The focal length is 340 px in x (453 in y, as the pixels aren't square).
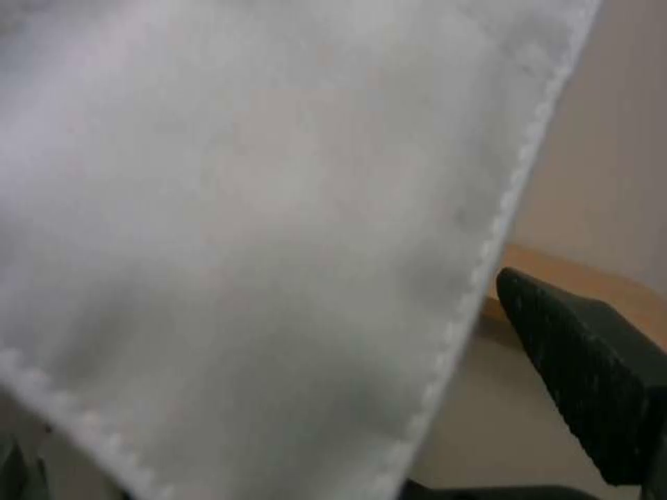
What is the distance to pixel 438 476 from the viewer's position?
13.48 inches

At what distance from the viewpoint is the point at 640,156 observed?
34.5 cm

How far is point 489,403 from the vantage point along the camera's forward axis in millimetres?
319

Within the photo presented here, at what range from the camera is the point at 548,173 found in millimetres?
387

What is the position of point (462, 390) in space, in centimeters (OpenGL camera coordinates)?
(12.4, -9.9, -32.4)

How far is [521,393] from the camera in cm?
31.0

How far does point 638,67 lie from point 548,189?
0.116m

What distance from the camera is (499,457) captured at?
12.74 inches

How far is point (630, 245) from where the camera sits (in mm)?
376

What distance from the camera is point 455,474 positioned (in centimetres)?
33.7

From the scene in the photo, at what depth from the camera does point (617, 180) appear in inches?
13.99

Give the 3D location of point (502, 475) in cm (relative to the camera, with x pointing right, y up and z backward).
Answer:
(16.4, -16.2, -32.5)

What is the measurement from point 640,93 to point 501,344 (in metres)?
0.242

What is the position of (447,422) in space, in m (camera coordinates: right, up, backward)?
(0.112, -0.126, -0.333)

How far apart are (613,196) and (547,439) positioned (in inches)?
8.34
